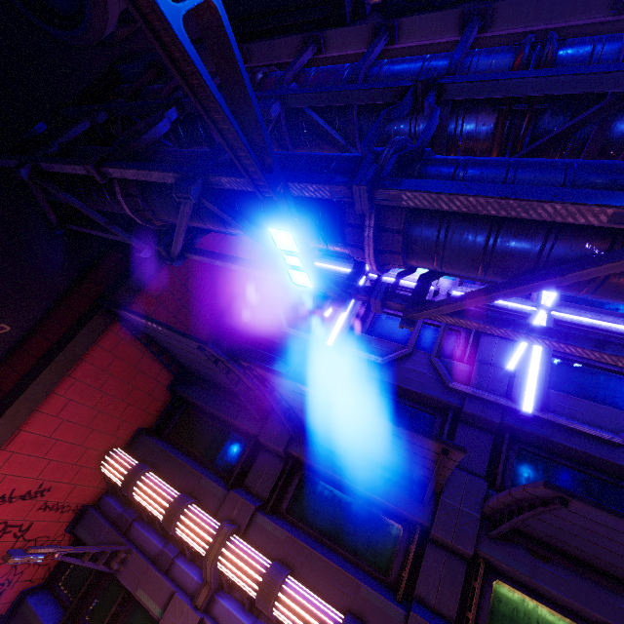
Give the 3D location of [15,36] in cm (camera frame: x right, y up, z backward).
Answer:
(-716, 665, -753)

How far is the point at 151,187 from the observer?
18.4 ft

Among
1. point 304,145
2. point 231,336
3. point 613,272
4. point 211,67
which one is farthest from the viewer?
point 231,336

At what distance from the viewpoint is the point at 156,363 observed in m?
10.5

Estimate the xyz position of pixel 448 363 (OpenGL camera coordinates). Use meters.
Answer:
(4.06, -1.53, -9.30)

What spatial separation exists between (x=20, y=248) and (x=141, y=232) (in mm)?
3110

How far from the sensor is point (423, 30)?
215 inches

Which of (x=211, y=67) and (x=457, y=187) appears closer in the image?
(x=457, y=187)

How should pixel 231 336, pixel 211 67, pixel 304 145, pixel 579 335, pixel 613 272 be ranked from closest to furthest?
pixel 613 272
pixel 579 335
pixel 304 145
pixel 211 67
pixel 231 336

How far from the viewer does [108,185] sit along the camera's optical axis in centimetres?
623

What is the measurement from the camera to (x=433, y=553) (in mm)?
7301

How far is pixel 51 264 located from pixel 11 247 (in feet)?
3.21

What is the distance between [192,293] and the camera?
36.5 ft

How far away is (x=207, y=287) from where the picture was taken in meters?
11.6

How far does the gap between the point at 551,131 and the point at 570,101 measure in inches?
13.9

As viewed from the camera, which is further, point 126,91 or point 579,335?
point 126,91

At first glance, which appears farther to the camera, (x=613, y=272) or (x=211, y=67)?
(x=211, y=67)

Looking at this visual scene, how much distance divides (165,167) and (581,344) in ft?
19.7

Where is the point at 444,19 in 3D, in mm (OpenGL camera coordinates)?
(2213, 4908, -5227)

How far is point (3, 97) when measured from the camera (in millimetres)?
7539

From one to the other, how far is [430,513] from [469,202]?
7.50 metres

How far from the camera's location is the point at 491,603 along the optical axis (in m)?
6.83

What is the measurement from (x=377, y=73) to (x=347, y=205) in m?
3.14
